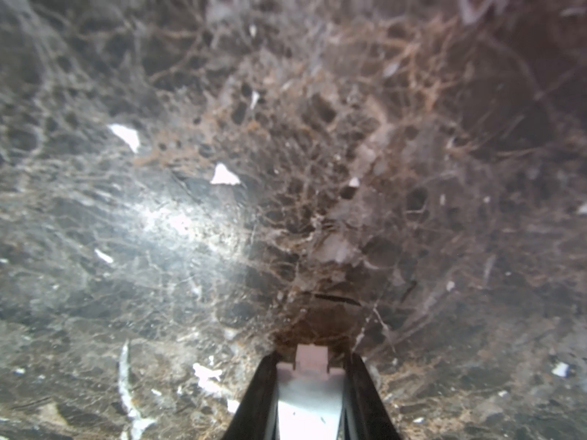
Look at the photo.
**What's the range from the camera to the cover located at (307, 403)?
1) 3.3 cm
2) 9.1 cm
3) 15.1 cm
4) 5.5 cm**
2) 9.1 cm

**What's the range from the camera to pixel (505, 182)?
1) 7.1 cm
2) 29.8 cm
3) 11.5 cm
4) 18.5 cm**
1) 7.1 cm

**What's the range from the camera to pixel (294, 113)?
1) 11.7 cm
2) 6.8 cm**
2) 6.8 cm

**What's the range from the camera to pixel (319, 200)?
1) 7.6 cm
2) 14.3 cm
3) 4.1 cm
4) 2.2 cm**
1) 7.6 cm

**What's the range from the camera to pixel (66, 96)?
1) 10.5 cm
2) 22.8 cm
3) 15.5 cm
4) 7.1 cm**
4) 7.1 cm

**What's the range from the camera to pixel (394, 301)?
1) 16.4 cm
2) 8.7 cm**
2) 8.7 cm

